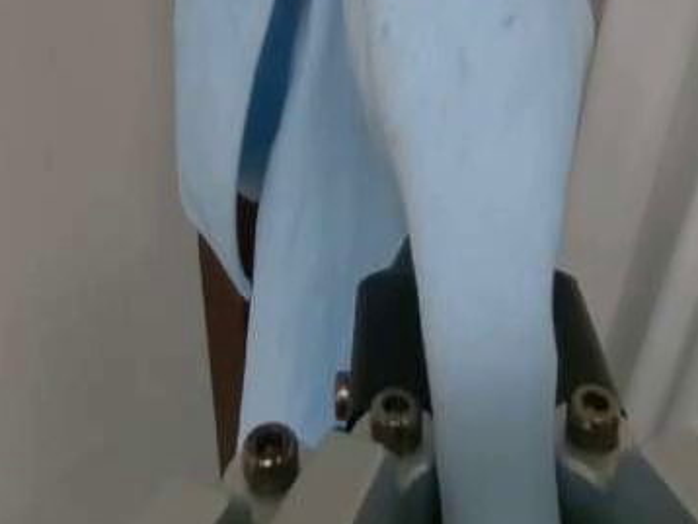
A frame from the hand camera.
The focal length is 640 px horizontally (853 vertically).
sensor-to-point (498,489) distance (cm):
9.7
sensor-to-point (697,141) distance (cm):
51.4
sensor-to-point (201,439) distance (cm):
47.0
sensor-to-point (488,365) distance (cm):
10.3
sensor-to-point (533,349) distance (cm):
10.2
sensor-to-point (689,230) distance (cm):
53.7
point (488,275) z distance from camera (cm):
10.4
